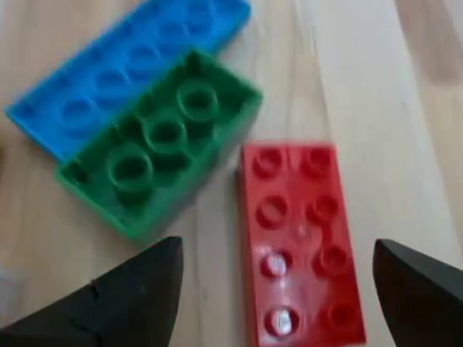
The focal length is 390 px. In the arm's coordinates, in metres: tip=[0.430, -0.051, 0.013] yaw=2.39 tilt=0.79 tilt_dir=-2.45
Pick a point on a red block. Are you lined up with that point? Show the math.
Red block: pixel (302, 242)
Where the gripper would land if lowered straight down: (277, 257)
Offset right in the image ≈ 0.008 m
Offset up in the image ≈ 0.005 m
Image right, in the arm's axes = (cos(yaw), sin(yaw)) = (cos(2.39), sin(2.39)) = (-0.731, 0.683)
Image up, in the arm's axes = (-sin(yaw), cos(yaw)) = (-0.683, -0.731)
Move = offset right · image right + offset up · image up = 0.008 · (-0.731, 0.683) + 0.005 · (-0.683, -0.731) = (-0.009, 0.002) m
New position = tip + move = (0.430, -0.051) + (-0.009, 0.002) = (0.421, -0.049) m
Distance to move = √((-0.009)² + 0.002²) = 0.009 m
Lined up (within 0.02 m)? 0.009 < 0.02, so yes
